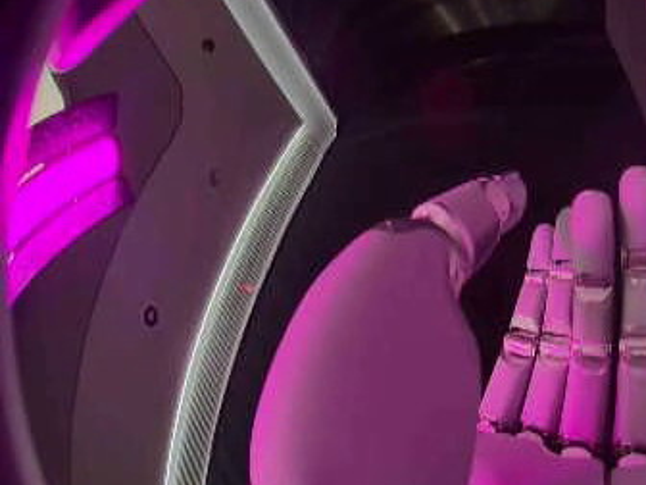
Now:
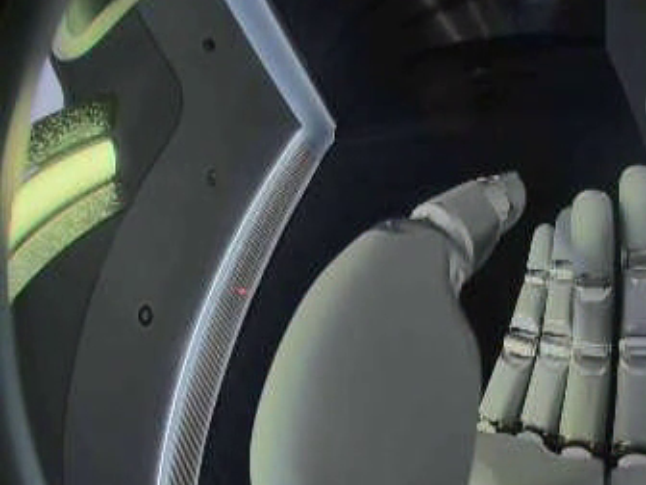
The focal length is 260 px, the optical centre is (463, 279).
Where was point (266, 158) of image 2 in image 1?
[268, 157]
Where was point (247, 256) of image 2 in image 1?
[250, 255]
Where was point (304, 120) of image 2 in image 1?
[306, 116]
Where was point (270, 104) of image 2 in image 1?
[270, 103]
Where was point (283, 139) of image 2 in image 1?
[285, 136]
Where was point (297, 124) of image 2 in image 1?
[298, 121]
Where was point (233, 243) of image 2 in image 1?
[237, 242]
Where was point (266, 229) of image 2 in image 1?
[269, 227]
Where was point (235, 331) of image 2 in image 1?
[240, 330]
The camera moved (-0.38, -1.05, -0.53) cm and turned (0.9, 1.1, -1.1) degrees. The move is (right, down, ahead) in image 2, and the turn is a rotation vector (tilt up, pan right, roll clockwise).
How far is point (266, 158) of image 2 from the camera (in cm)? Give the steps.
Same point in image 1: (268, 157)
Lens distortion: too large to triangulate
Estimated depth ≈ 116.6 cm
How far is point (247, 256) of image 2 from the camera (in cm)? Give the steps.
Same point in image 1: (250, 255)
Lens distortion: too large to triangulate
Estimated depth ≈ 105.9 cm
